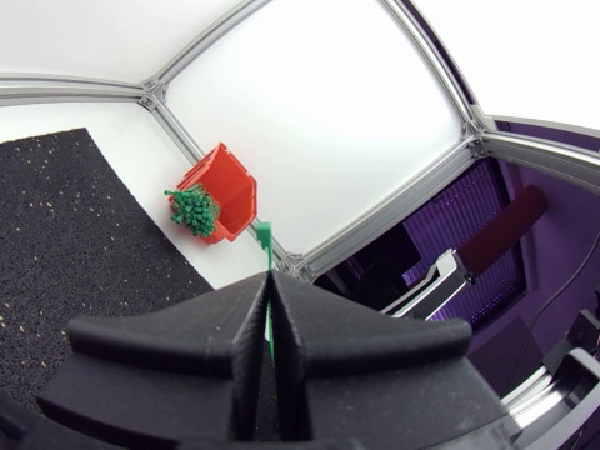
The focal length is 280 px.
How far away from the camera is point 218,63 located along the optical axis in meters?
0.68

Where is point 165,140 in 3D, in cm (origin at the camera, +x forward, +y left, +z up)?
(67.7, 35.9, 22.5)

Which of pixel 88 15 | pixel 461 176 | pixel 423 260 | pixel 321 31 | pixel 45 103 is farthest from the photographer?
pixel 423 260

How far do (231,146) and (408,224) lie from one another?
236.9 cm

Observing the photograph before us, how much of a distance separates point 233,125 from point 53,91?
508 mm

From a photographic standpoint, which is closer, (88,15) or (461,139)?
(88,15)

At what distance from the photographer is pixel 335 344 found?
0.04m

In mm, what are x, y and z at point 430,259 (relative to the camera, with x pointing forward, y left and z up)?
(2892, -1448, -395)

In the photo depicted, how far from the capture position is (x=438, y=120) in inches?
30.12

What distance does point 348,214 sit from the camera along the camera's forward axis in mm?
869

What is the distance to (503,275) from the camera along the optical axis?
3.00 m

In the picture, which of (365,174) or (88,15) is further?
(365,174)

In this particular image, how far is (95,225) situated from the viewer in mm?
308

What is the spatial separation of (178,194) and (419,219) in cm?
271.7

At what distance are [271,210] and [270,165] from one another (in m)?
0.14

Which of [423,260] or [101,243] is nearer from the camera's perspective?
[101,243]

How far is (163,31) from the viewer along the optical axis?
1.597 ft

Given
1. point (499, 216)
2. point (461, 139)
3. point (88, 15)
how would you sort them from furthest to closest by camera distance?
point (499, 216) → point (461, 139) → point (88, 15)

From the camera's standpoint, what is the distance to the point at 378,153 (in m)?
0.80

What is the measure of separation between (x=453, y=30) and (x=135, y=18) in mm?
746

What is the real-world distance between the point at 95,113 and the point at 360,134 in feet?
2.25

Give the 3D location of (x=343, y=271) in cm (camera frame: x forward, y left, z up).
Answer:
(179.8, -28.0, -30.2)

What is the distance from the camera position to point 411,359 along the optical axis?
0.04 meters
